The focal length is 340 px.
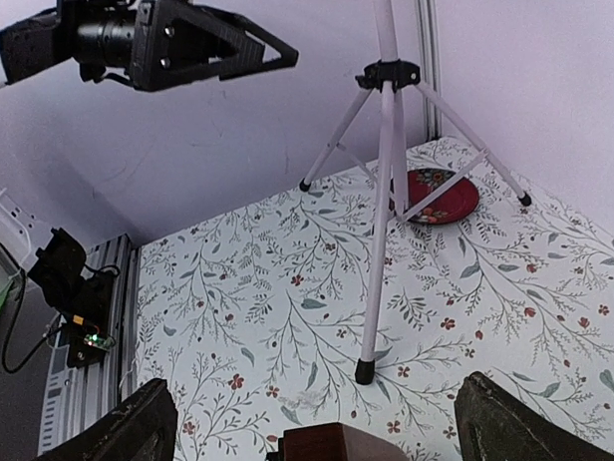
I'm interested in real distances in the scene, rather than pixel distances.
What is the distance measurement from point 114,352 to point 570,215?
0.730m

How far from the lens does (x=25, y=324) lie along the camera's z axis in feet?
1.569

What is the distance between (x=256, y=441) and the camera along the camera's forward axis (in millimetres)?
294

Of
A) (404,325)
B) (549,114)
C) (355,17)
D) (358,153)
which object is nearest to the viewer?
(404,325)

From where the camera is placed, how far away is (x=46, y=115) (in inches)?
18.34

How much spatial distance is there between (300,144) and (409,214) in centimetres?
31.9

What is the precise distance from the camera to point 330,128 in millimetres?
679

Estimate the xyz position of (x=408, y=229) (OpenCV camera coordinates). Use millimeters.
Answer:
(152, -2, 497)

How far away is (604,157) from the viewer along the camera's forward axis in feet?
1.159

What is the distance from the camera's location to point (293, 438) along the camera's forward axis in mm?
118

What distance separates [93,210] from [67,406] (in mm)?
397

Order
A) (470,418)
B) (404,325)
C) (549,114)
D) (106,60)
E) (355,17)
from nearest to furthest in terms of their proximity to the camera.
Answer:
(470,418) → (106,60) → (404,325) → (549,114) → (355,17)

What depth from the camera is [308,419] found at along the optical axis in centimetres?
30.5

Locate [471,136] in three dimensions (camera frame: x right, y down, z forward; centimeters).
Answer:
(21.2, -12.1, 39.0)

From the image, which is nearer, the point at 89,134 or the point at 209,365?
the point at 209,365

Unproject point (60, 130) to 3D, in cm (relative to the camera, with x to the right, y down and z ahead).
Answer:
(-45.4, -18.2, 49.2)

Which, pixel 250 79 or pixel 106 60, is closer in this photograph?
pixel 106 60

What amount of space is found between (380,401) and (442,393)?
0.207 feet

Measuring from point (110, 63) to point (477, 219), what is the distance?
1.682ft

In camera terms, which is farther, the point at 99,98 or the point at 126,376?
the point at 99,98

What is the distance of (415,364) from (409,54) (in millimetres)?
609

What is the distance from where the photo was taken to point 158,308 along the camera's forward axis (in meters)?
0.464

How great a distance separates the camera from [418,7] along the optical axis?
0.572 meters
